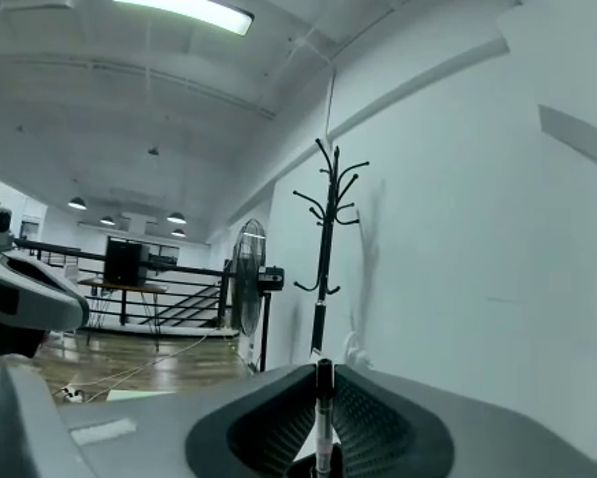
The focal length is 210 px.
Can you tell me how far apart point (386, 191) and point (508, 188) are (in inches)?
20.99

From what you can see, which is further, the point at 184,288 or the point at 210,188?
the point at 210,188

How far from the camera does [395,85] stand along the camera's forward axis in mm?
953

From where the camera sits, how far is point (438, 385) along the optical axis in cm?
49.4

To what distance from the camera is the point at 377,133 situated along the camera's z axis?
3.559 feet

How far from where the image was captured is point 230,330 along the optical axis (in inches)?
118.45

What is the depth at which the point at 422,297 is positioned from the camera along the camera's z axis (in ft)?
2.143

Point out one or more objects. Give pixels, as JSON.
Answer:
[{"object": "slim black pen", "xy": [323, 422]}]

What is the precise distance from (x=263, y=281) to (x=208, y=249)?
455.9 centimetres

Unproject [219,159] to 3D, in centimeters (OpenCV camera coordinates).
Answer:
(-168.3, -169.5, 427.3)

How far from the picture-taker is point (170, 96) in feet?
8.699

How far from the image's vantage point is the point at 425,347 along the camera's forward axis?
58.5 centimetres

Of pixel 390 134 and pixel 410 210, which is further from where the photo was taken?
pixel 390 134

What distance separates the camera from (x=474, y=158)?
1.921ft

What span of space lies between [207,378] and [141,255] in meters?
1.559

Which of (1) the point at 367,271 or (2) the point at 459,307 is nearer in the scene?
(2) the point at 459,307

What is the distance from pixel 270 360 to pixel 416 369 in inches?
52.14

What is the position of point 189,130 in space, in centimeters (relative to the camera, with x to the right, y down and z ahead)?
(-198.4, -196.8, 343.9)
